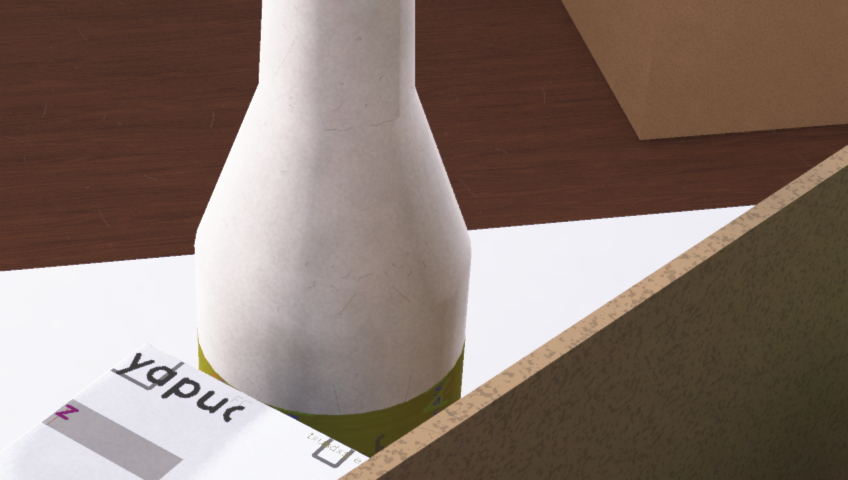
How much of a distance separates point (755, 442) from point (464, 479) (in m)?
0.113

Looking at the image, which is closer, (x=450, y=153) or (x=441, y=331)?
(x=441, y=331)

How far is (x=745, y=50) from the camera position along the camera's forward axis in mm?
1771

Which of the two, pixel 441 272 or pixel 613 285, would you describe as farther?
pixel 613 285

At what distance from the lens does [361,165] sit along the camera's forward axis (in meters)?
0.353

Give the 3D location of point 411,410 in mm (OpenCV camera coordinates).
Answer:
(-3, 37, 383)

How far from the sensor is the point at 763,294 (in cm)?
36.1

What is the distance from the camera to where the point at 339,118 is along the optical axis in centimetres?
34.9

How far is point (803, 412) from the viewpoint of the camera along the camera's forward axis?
1.337 ft

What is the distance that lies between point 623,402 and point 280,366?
0.249 feet

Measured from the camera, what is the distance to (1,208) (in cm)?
166.7

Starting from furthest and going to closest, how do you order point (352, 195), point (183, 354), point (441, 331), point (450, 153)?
point (450, 153), point (183, 354), point (441, 331), point (352, 195)

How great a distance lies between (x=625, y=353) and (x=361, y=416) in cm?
7.3

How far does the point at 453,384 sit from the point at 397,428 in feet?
0.060

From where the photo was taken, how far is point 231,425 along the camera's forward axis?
349mm

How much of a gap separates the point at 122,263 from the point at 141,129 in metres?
1.204

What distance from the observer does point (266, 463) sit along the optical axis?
1.117ft

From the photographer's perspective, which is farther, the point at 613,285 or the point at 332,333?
the point at 613,285

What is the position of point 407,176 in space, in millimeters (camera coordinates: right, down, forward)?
(-3, -13, 360)

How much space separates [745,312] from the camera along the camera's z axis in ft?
1.175

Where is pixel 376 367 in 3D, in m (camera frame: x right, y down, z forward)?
(-0.010, 0.027, 0.370)

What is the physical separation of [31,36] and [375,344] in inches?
64.26

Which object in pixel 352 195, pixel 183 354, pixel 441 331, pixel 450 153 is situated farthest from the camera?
pixel 450 153
